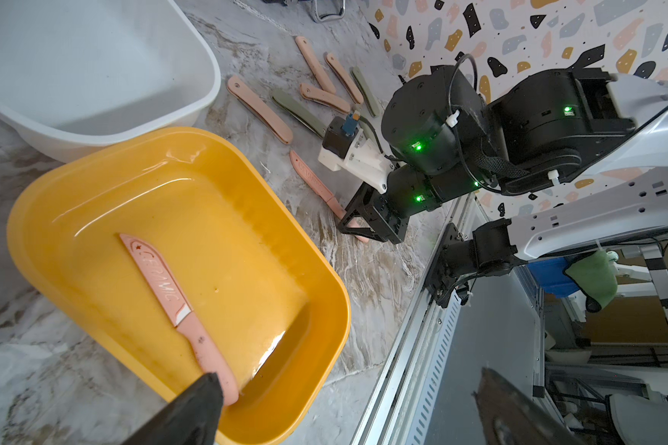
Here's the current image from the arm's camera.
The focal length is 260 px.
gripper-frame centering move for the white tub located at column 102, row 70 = 230mm to the left / 111mm up
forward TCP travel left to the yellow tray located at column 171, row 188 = 183mm
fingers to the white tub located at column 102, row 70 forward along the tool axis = 219mm
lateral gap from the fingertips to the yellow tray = 174mm to the left
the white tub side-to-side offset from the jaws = 230mm to the left
